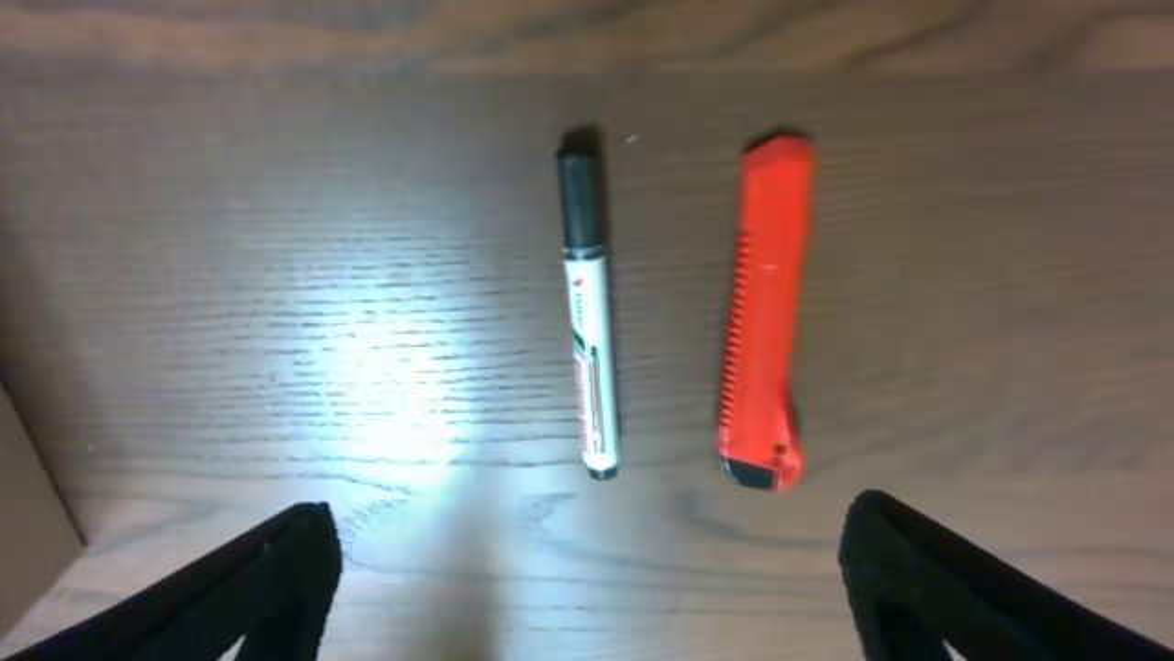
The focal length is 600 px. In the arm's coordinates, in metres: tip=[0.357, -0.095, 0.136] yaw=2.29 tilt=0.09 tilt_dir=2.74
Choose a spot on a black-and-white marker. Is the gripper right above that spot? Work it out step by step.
Black-and-white marker: pixel (586, 314)
Going straight down, the gripper lands at: (553, 272)
Gap right in the image ≈ 0.011 m
Gap up in the image ≈ -0.013 m
Image right, in the arm's axes = (cos(yaw), sin(yaw)) = (cos(2.29), sin(2.29)) = (-0.659, 0.752)
Image up, in the arm's axes = (-sin(yaw), cos(yaw)) = (-0.752, -0.659)
Move = gap right * image right + gap up * image up = 0.011 * (-0.659, 0.752) + (-0.013) * (-0.752, -0.659) = (0.003, 0.017) m
New position = tip + move = (0.357, -0.095) + (0.003, 0.017) = (0.360, -0.078) m
Length of the move = sqrt(0.003^2 + 0.017^2) = 0.017 m
Lined up (within 0.02 m)? 0.017 < 0.02, so yes
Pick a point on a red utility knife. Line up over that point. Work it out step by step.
Red utility knife: pixel (765, 314)
Going straight down, the gripper lands at: (553, 272)
Gap right in the image ≈ 0.081 m
Gap up in the image ≈ -0.014 m
Image right, in the arm's axes = (cos(yaw), sin(yaw)) = (cos(2.29), sin(2.29)) = (-0.659, 0.752)
Image up, in the arm's axes = (-sin(yaw), cos(yaw)) = (-0.752, -0.659)
Move = gap right * image right + gap up * image up = 0.081 * (-0.659, 0.752) + (-0.014) * (-0.752, -0.659) = (-0.043, 0.070) m
New position = tip + move = (0.357, -0.095) + (-0.043, 0.070) = (0.314, -0.025) m
Length of the move = sqrt((-0.043)^2 + 0.070^2) = 0.082 m
Already lined up (within 0.02 m)? 0.082 >= 0.02, so no
